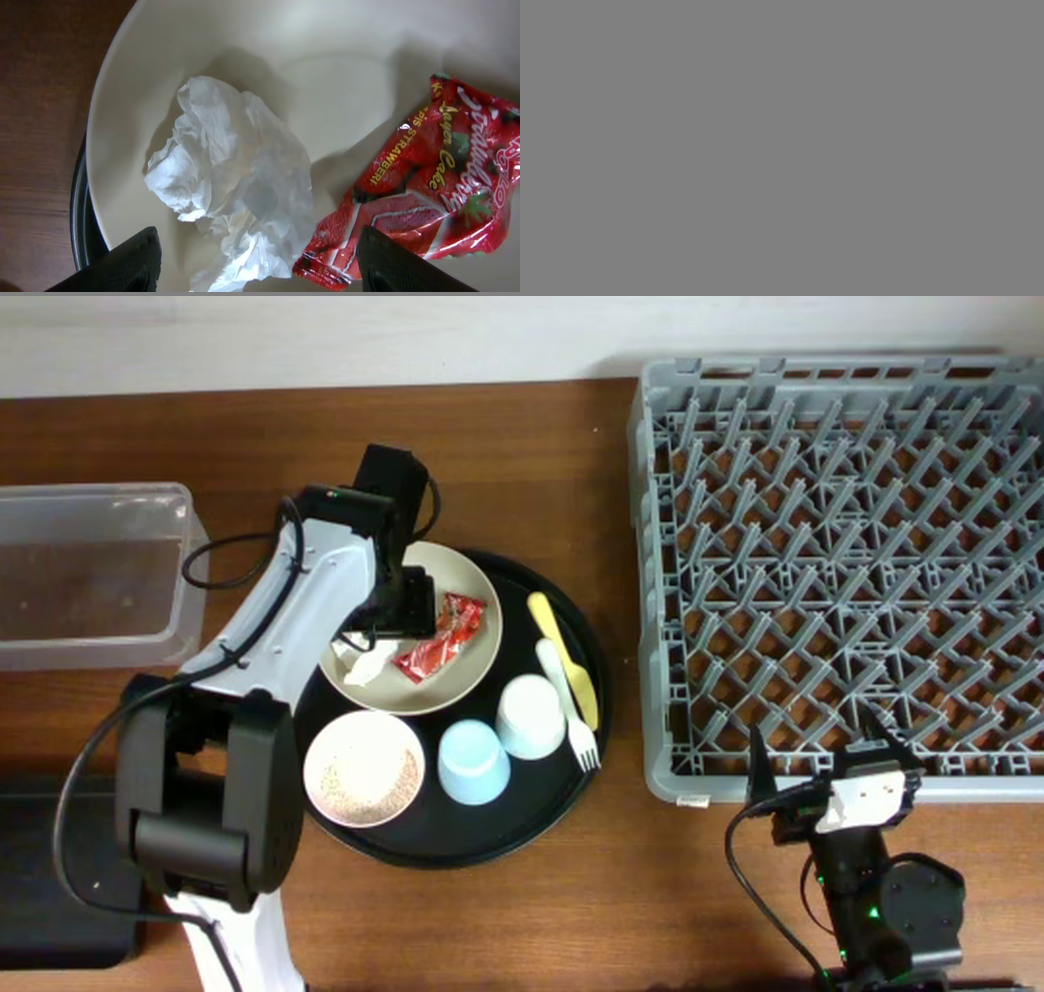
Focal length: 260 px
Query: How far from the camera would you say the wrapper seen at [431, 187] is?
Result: 11.3 cm
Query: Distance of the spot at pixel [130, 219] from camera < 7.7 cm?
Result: No
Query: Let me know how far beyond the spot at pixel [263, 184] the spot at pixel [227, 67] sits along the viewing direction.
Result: 3.4 cm
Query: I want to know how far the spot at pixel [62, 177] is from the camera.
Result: 17.0 cm
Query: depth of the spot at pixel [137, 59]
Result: 9.5 cm
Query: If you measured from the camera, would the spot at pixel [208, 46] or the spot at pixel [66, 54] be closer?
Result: The spot at pixel [208, 46]
